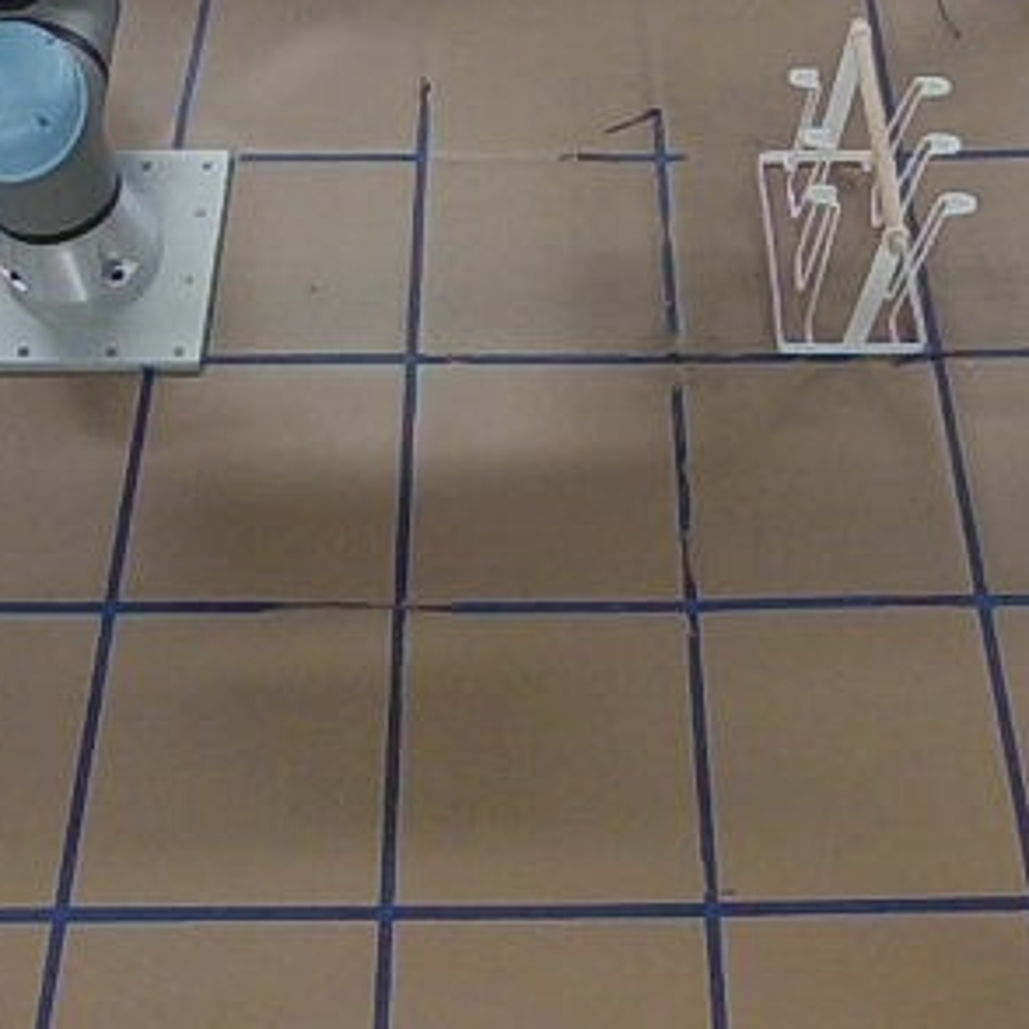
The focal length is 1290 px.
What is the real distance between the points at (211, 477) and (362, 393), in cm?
15.1
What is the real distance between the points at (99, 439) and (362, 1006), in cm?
53.0
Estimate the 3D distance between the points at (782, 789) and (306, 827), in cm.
36.3
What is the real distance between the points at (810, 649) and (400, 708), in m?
0.332
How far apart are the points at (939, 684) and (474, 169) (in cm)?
65.6
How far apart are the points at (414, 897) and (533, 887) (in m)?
0.088
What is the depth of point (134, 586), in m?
1.075
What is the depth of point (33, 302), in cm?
118.9
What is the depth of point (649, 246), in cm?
124.3
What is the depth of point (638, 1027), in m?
0.907
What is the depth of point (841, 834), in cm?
97.1
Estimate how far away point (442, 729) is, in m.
1.011
